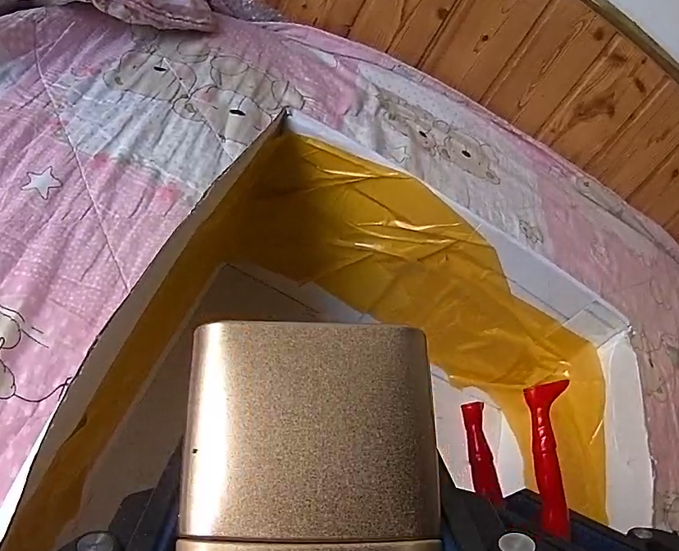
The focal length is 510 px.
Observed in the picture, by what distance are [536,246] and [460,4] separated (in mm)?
291

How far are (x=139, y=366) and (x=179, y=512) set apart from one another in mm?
138

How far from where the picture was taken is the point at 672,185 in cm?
62.8

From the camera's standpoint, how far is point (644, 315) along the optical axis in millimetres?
530

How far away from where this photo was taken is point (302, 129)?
230 millimetres

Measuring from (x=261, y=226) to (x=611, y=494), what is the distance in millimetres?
233

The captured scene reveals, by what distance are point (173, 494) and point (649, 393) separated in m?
0.51

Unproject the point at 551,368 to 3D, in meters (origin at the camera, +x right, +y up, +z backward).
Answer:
(0.133, -0.056, -0.291)

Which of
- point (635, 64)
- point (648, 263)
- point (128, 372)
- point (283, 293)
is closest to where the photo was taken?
point (128, 372)

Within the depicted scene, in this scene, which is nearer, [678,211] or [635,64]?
[635,64]

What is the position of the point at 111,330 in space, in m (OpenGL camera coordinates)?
(-0.065, -0.015, -0.133)

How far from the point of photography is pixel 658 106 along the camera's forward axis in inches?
21.56

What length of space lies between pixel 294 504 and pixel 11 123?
14.26 inches

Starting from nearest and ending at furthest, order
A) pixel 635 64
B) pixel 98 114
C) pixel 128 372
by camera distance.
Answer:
pixel 128 372
pixel 98 114
pixel 635 64

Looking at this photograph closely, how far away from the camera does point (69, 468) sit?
0.476 ft

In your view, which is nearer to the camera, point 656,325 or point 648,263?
point 656,325

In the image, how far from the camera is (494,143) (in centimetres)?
58.8

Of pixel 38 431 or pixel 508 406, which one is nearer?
pixel 38 431

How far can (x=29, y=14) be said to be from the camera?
1.126ft

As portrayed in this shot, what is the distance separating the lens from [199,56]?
1.468 ft

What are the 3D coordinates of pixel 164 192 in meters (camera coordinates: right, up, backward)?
(-0.118, 0.058, -0.327)

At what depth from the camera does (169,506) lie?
0.267 feet

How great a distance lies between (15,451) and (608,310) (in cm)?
31.3
